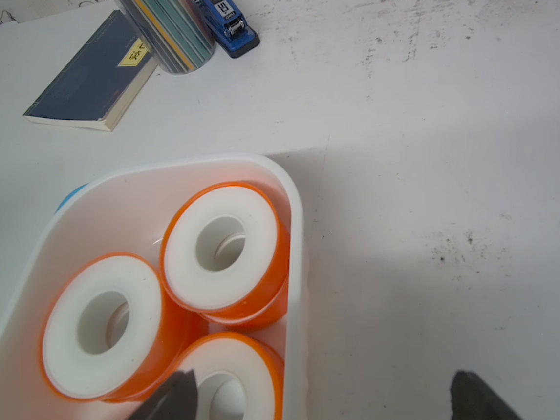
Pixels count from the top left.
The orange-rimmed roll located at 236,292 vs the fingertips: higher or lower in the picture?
higher
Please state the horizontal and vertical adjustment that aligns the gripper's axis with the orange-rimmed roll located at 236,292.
left 4.2 cm / down 2.6 cm
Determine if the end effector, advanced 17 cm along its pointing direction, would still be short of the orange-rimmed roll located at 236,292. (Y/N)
N
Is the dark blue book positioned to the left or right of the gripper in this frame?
left
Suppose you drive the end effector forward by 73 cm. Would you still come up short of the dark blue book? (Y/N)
N
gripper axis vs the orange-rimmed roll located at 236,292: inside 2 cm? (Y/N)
N
